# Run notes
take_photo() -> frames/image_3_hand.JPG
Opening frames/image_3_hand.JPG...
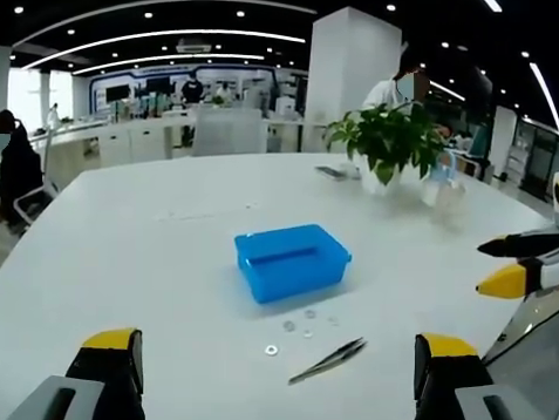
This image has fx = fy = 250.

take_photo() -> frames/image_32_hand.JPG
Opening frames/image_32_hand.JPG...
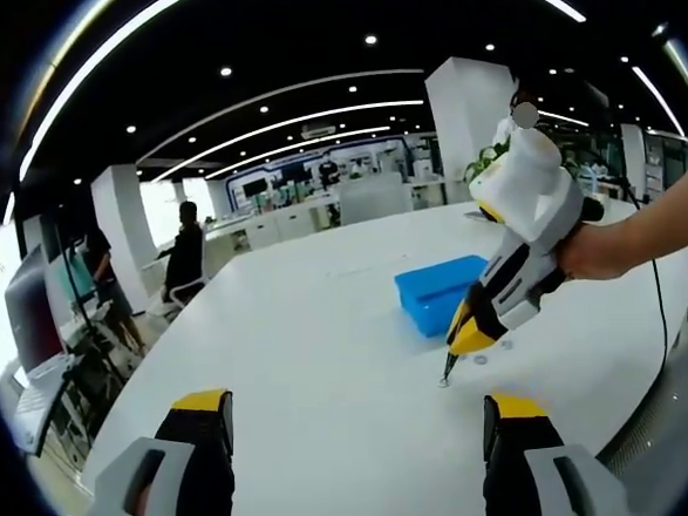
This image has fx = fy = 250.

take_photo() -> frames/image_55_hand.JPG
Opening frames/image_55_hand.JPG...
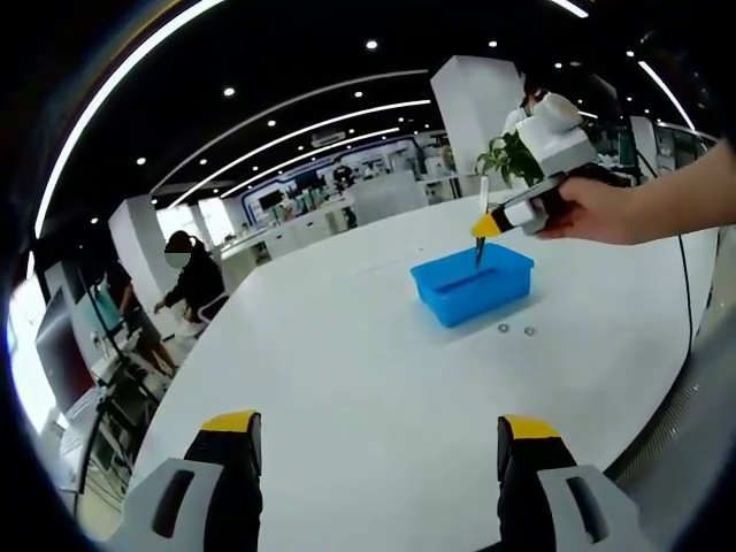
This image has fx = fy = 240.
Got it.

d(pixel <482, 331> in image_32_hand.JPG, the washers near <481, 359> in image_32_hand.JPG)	4 inches.
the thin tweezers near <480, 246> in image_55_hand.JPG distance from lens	12 inches.
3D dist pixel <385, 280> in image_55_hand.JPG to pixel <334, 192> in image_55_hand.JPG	193 inches.
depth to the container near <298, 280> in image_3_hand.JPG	14 inches.
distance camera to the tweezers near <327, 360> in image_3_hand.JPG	11 inches.
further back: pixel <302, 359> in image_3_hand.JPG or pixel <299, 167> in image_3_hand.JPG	Pixel <299, 167> in image_3_hand.JPG.
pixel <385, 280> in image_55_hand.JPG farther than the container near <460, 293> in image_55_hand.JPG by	9 inches.
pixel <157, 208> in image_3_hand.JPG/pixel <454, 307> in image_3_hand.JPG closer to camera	Pixel <454, 307> in image_3_hand.JPG.
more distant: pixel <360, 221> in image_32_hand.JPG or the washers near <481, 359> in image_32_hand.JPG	Pixel <360, 221> in image_32_hand.JPG.
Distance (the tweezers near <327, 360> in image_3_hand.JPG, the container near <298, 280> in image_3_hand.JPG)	5 inches.
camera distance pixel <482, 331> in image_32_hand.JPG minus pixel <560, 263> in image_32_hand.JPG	2 inches.
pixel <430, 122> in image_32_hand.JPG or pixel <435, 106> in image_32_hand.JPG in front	Pixel <435, 106> in image_32_hand.JPG.
